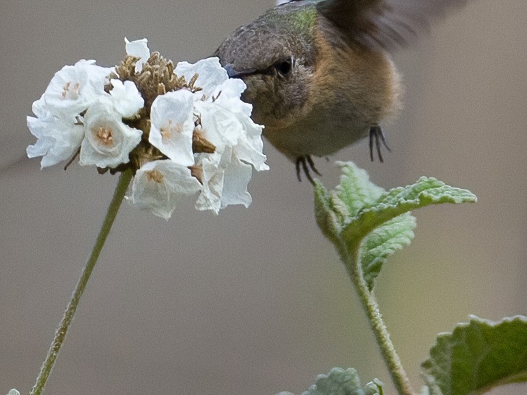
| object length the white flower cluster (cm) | 2.7 |
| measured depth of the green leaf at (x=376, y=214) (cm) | 16.9 |
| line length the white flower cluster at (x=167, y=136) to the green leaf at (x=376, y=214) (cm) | 2.9 |
